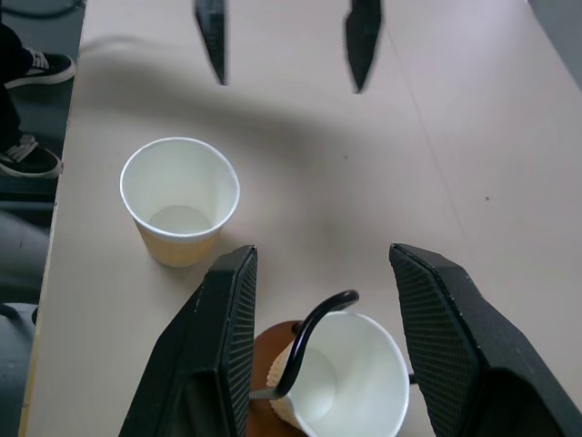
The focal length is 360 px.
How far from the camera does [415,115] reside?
465 millimetres

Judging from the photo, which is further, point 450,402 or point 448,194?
point 448,194

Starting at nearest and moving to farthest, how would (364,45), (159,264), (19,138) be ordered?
1. (364,45)
2. (159,264)
3. (19,138)

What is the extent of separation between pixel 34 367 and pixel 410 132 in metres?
0.439

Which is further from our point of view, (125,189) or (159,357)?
(125,189)

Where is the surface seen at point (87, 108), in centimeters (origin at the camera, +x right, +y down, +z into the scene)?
(-18.3, -10.1, 32.7)

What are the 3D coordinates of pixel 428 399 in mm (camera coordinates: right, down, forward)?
(31, 39, 77)

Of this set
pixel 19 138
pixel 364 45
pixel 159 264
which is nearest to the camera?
pixel 364 45

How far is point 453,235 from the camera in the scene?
0.394m

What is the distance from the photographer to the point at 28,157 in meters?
1.025

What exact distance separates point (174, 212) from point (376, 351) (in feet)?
0.645

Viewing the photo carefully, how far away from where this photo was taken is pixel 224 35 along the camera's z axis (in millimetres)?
170

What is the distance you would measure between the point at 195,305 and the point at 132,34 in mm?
406

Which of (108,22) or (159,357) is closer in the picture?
(159,357)

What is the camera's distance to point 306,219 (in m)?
0.344

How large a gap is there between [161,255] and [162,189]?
0.175 feet

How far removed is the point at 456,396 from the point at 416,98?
480 millimetres

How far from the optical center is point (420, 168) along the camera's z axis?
0.425 meters

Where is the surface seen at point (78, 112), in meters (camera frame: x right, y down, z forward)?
(-0.189, -0.097, 0.323)

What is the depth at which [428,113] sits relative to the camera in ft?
1.563

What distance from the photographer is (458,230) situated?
1.310 feet

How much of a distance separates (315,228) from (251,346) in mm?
262

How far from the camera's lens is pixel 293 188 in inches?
14.01
